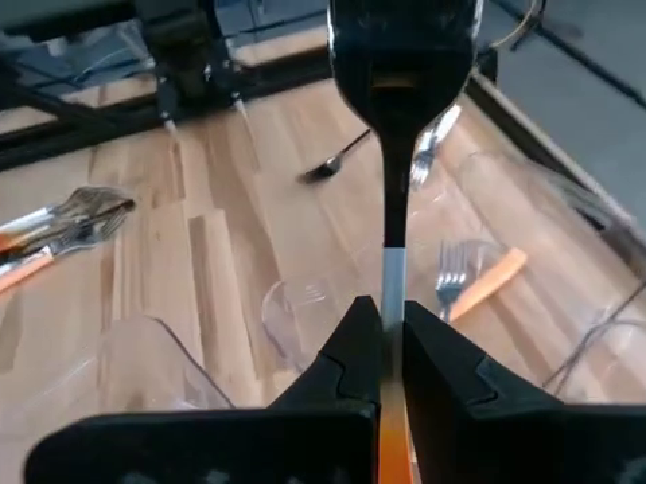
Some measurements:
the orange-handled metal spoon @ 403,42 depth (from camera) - 0.089 m.
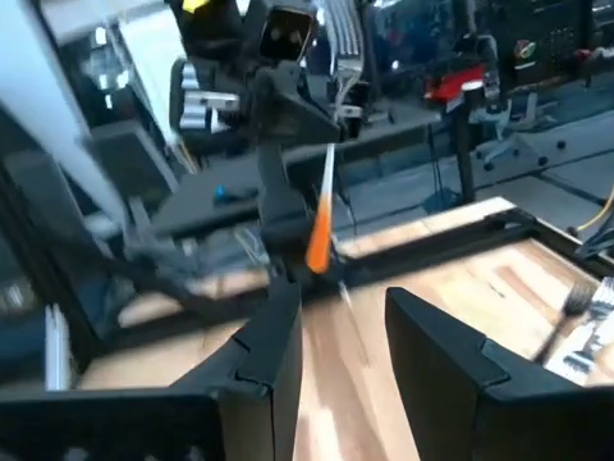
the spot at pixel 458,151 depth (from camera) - 2.685 m.
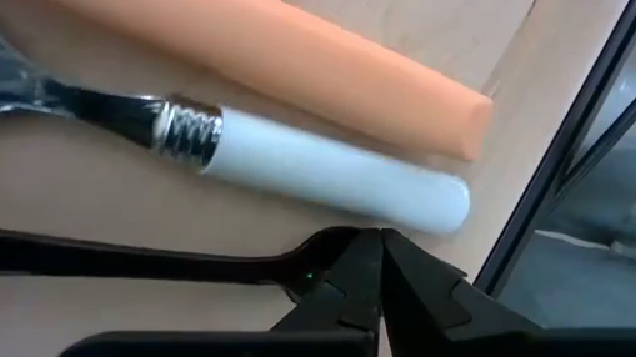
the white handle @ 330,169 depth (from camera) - 0.092 m.
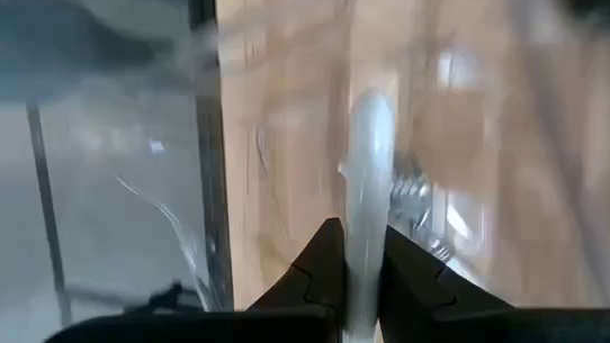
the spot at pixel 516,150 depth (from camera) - 0.197 m.
